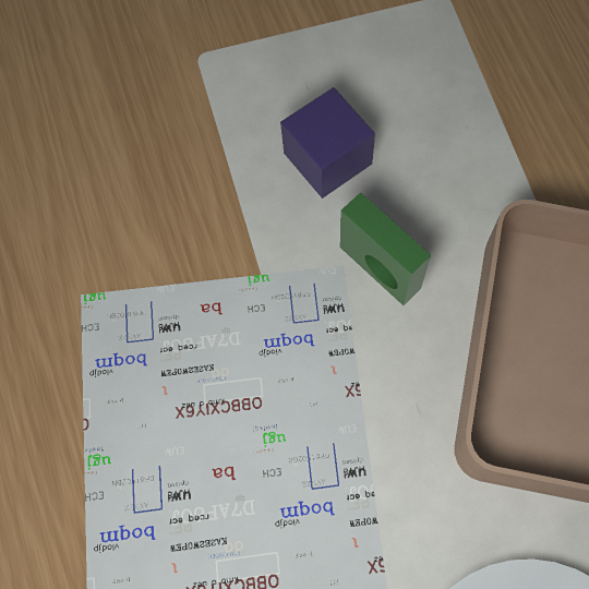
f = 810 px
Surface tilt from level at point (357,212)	0°
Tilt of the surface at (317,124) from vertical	90°
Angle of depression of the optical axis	70°
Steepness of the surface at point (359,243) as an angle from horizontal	90°
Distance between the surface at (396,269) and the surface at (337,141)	118 mm
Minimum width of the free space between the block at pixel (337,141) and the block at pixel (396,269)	41 mm
